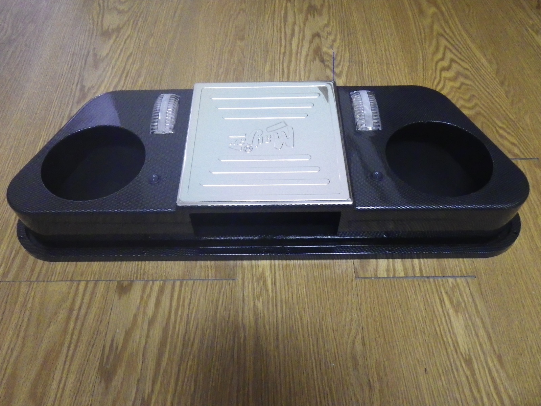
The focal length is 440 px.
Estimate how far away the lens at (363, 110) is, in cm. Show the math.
Edge pixels: (362, 90), (369, 130)
Actual size ≈ 6.0 cm
Size in pixels = √((369 - 362)² + (130 - 90)²) = 41 px
Distance from the camera = focal length × actual size / size in pixels = 440 × 6.0 / 41 = 64.4 cm
